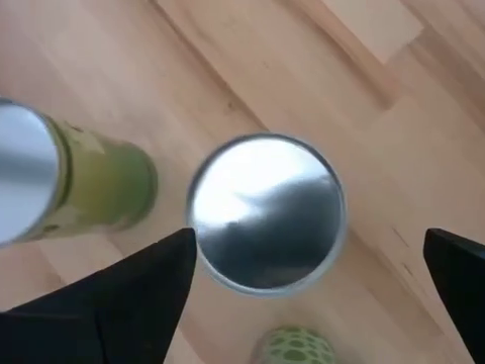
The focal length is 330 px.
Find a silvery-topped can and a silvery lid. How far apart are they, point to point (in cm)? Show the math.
Silvery-topped can: pixel (61, 182), depth ≈ 14.3 cm
Silvery lid: pixel (11, 163), depth ≈ 14.3 cm
Gap across the image ≈ 2.4 cm
Depth gap = 14.3 - 14.3 = 0.0 cm
Straight-line distance = √(gap across the image² + depth gap²) = √(2.4² + 0.0²) = 2.4 cm
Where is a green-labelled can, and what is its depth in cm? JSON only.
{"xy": [292, 345], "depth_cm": 19.1}
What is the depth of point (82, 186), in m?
0.157
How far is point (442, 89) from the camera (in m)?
0.231
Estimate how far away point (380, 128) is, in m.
0.232
